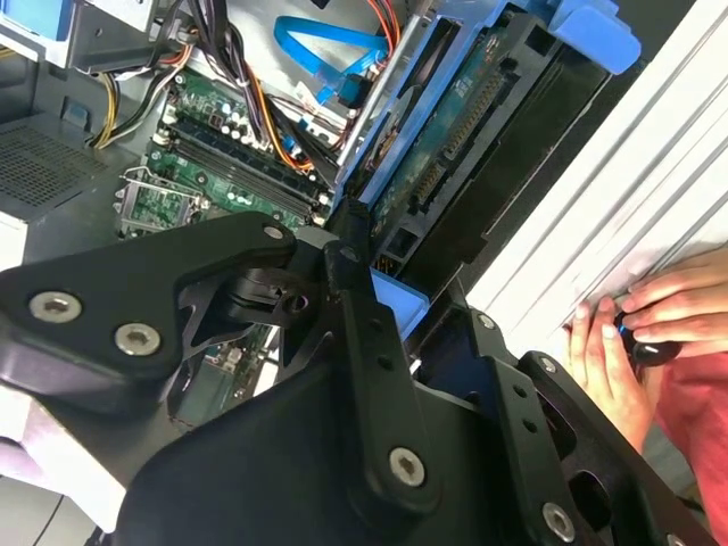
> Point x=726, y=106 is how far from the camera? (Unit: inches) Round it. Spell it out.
fifteen inches
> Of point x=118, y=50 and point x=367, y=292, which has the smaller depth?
point x=367, y=292
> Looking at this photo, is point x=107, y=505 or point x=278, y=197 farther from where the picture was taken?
point x=278, y=197
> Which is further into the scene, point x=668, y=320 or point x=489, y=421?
point x=668, y=320
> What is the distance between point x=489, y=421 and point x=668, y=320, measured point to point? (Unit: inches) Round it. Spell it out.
sixteen inches
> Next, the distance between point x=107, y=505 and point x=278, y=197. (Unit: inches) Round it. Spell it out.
fourteen inches
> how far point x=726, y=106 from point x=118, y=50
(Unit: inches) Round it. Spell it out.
eighteen inches
